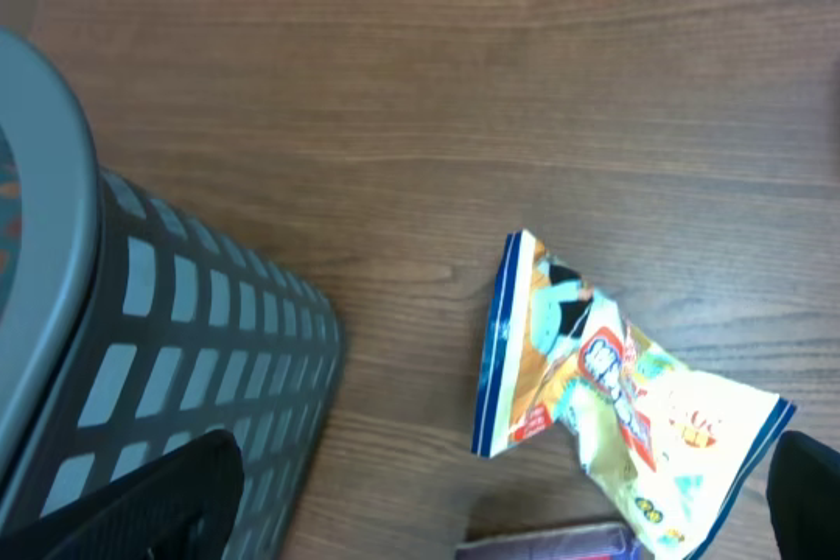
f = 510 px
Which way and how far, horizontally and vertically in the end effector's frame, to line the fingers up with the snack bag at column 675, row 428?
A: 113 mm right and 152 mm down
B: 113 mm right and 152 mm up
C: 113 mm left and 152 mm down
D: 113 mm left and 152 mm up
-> A: 113 mm right and 152 mm down
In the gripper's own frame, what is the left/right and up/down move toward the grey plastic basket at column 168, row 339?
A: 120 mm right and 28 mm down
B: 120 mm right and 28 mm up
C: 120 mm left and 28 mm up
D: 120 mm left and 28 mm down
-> D: 120 mm left and 28 mm down
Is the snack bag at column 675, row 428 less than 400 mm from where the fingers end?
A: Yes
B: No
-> A: Yes
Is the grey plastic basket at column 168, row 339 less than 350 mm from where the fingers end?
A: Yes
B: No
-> A: Yes
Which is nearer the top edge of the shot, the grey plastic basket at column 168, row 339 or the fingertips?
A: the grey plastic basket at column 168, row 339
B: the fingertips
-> A: the grey plastic basket at column 168, row 339
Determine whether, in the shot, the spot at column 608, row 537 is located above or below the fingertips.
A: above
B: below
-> B: below
